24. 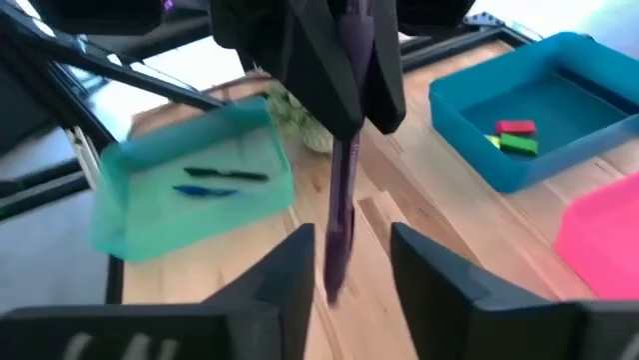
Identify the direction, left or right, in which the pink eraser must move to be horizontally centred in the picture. Left
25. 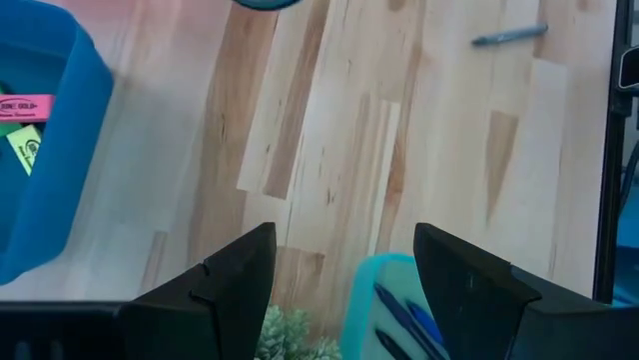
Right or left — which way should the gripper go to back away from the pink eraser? Right
